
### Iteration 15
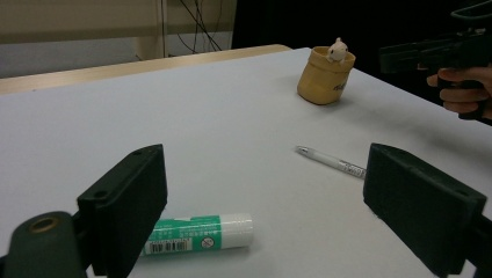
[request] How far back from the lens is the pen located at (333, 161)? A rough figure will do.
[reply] ~30 cm.
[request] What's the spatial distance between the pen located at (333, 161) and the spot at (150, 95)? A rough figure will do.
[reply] ~27 cm.
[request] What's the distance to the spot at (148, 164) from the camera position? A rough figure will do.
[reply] ~8 cm.

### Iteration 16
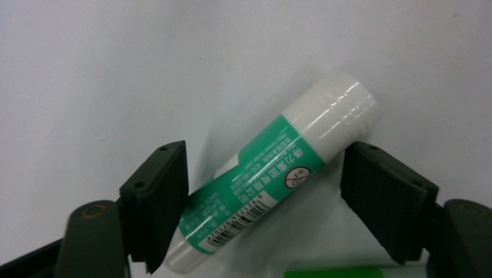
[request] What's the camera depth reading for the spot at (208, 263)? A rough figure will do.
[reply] ~12 cm.
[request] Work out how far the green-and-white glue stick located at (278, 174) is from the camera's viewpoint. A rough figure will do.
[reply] ~9 cm.

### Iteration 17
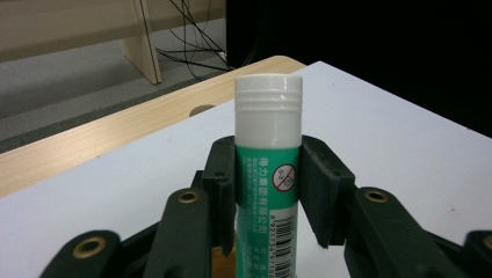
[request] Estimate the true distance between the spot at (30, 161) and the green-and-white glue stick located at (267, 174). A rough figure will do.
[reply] ~33 cm.
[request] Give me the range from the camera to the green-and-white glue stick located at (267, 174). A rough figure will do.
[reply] ~8 cm.

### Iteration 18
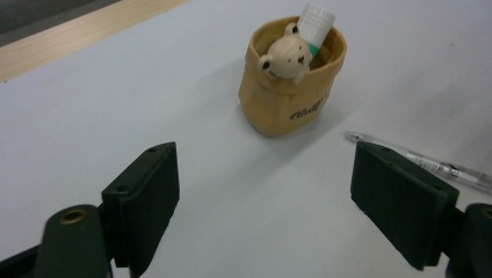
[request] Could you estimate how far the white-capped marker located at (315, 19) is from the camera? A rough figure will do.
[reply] ~19 cm.
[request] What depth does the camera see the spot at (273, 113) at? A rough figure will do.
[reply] ~21 cm.
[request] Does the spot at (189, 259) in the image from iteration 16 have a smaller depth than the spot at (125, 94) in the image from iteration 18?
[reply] Yes.
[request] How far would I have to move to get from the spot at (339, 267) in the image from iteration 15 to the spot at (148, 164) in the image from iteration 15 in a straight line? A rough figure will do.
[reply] ~19 cm.
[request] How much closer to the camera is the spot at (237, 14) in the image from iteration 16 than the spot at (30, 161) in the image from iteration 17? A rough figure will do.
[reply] 18 cm.
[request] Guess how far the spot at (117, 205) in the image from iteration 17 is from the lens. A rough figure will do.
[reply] ~23 cm.
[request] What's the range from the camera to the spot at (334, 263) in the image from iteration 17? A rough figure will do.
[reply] ~20 cm.
